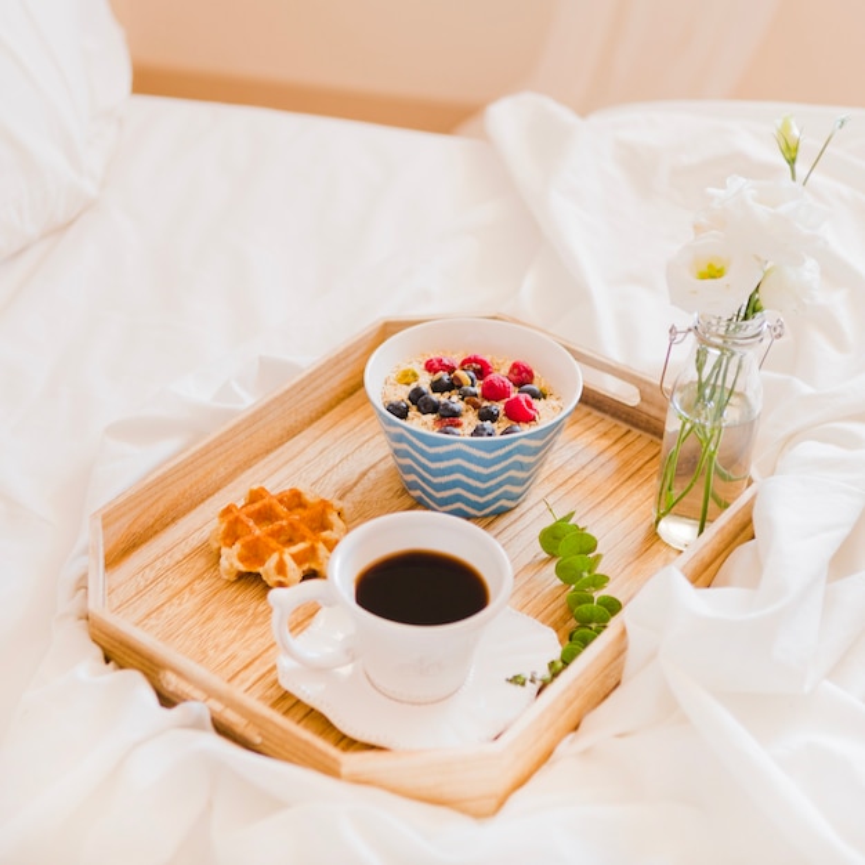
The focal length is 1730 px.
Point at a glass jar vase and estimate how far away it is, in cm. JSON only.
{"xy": [710, 424], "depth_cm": 102.0}
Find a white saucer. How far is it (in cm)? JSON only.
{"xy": [437, 717], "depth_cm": 92.0}
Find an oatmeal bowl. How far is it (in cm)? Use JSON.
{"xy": [471, 409], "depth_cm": 106.3}
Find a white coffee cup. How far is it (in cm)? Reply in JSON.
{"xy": [387, 637], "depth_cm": 88.5}
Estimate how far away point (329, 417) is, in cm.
115.8
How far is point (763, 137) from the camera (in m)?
1.412
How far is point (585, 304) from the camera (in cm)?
126.5
